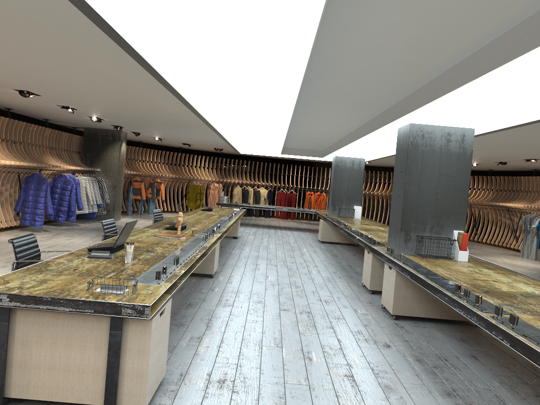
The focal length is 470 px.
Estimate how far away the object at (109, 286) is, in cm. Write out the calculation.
Opposite edges: (87, 285), (137, 285)
Physical size ≈ 33.1 cm
Apparent size = 137 - 87 = 50 px
Distance from the camera = focal length · physical size / apparent size = 470 · 33.1 / 50 = 311.1 cm
